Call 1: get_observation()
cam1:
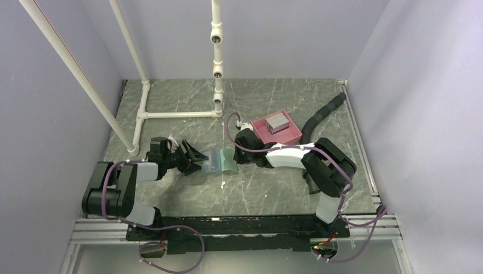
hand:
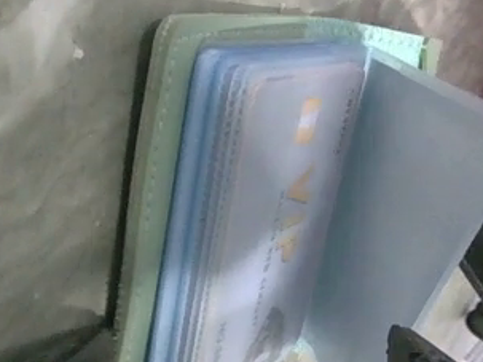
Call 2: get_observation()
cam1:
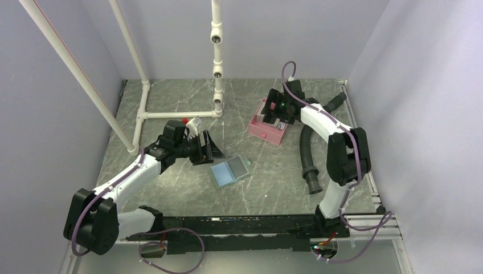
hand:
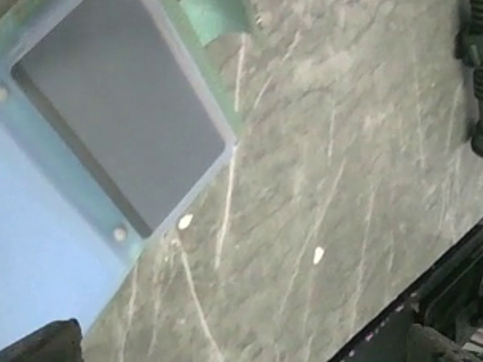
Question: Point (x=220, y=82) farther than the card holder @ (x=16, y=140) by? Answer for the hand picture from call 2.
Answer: Roughly 8.0 cm.

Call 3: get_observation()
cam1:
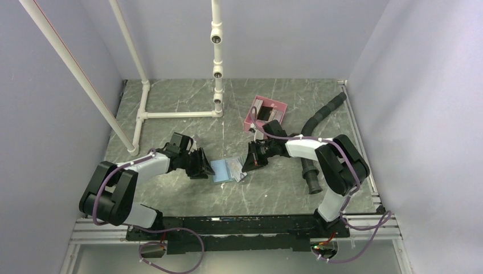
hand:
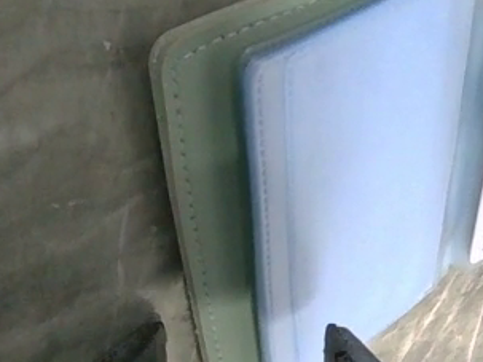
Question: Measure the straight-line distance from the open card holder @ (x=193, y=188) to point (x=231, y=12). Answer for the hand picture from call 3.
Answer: Best guess: 3.2 cm.

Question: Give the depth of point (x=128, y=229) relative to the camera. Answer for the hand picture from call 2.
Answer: 26.6 cm, roughly.

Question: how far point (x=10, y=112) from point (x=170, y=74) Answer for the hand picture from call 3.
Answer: Close to 2.5 cm.

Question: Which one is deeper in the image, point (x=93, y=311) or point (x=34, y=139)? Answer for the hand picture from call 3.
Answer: Point (x=93, y=311) is farther.

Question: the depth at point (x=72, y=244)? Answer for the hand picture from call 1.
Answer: Close to 13.3 cm.

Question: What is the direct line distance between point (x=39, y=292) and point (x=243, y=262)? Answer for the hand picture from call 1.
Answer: About 4.9 cm apart.

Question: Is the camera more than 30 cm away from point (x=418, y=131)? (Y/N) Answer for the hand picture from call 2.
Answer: Y

